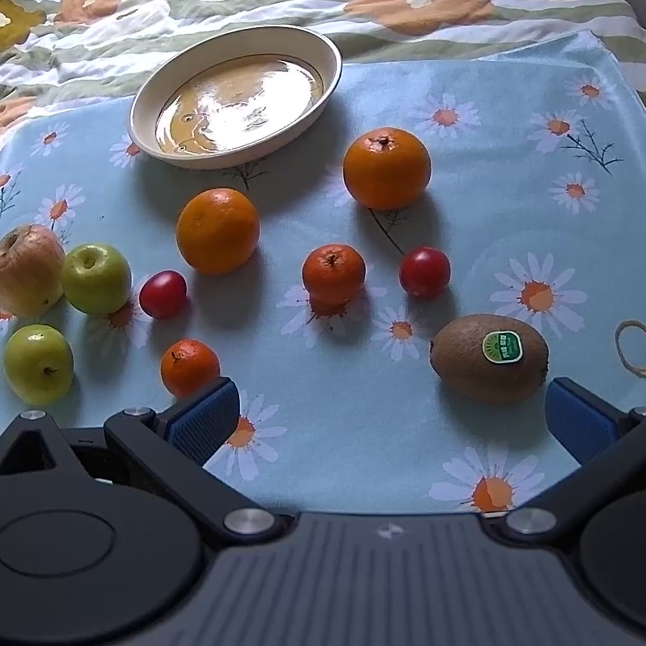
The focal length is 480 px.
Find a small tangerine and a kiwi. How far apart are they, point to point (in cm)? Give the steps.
Small tangerine: at (189, 366), depth ≈ 25.9 cm
Kiwi: at (488, 357), depth ≈ 24.7 cm
Difference in the image plane ≈ 16.9 cm
Depth difference = 25.9 - 24.7 = 1.2 cm
Distance = sqrt(difference in the image plane^2 + depth difference^2) = sqrt(16.9^2 + 1.2^2) = 16.9 cm
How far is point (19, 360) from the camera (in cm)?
24.4
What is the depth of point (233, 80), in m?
0.438
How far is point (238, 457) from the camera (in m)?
0.255
